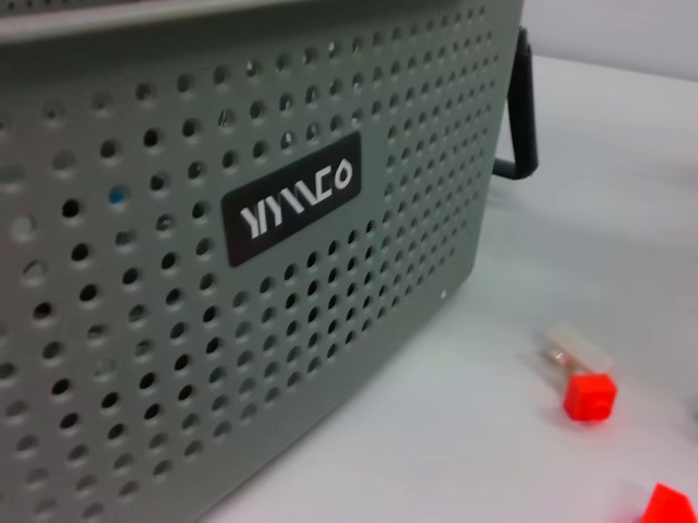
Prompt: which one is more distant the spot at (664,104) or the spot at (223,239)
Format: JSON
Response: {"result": "spot at (664,104)"}

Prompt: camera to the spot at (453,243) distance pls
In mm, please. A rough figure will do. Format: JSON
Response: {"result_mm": 296}

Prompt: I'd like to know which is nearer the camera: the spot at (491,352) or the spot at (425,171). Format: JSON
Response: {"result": "spot at (425,171)"}

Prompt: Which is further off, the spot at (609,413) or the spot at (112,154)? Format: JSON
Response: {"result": "spot at (609,413)"}

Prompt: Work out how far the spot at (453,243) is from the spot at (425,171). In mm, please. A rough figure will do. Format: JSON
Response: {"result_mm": 58}

